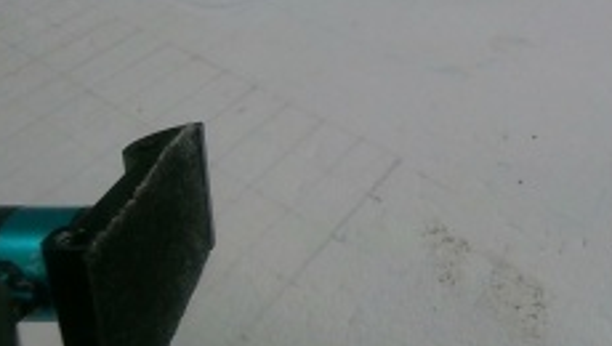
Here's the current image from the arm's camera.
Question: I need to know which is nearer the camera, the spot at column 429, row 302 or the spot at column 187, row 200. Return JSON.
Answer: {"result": "spot at column 187, row 200"}

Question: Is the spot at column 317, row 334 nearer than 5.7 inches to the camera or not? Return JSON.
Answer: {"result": false}

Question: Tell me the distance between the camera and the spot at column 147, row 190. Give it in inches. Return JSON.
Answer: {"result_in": 3.1}

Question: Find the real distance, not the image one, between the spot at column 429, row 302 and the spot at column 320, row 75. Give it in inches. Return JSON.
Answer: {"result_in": 5.0}

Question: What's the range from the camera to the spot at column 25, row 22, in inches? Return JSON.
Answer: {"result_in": 12.2}

